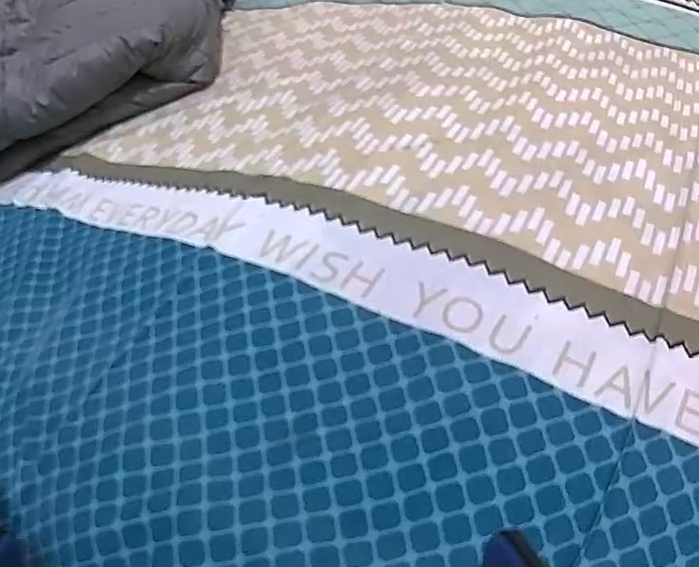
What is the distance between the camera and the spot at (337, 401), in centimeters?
around 23.0 centimeters
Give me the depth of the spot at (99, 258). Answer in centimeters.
around 33.3 centimeters
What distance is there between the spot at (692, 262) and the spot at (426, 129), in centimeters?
around 17.0 centimeters
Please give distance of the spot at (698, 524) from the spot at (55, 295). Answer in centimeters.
around 34.8 centimeters
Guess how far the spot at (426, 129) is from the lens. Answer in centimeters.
around 34.1 centimeters
